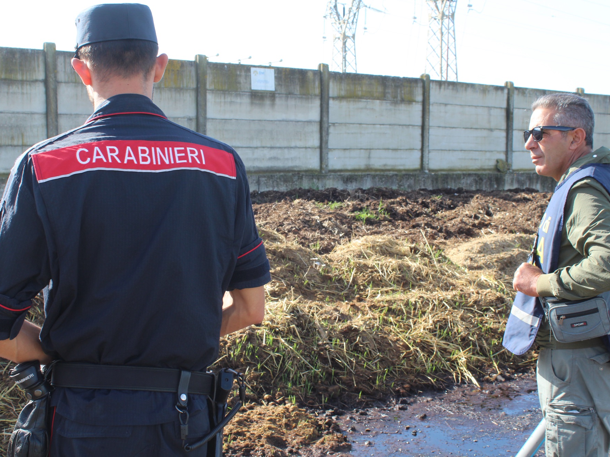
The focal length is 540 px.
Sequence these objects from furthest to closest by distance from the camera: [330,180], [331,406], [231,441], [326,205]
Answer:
[330,180]
[326,205]
[331,406]
[231,441]

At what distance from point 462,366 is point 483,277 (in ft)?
5.91

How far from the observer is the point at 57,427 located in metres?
1.45

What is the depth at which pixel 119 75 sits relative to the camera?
1538mm

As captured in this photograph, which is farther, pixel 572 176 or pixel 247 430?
pixel 247 430

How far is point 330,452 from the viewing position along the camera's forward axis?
329 cm

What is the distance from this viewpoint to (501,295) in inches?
225

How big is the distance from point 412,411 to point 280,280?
196cm

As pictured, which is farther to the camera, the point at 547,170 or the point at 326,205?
the point at 326,205

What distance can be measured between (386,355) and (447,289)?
161 centimetres

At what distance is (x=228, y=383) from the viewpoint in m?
1.64

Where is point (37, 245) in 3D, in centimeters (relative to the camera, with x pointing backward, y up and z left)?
(-137, -4, 69)

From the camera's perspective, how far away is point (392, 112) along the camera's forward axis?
1611cm

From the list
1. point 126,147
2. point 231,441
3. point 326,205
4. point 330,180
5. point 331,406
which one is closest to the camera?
point 126,147

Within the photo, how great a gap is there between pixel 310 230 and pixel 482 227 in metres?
3.08

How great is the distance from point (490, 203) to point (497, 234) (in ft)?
8.16

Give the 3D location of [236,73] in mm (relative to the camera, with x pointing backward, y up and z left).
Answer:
(-13713, 3959, 1766)

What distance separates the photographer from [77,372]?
1493 mm

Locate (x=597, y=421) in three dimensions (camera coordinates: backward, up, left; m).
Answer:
(-2.25, -0.80, -1.21)

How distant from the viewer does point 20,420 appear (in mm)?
1497

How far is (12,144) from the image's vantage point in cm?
1162

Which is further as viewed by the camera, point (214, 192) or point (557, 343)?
point (557, 343)

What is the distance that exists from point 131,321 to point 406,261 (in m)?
5.03
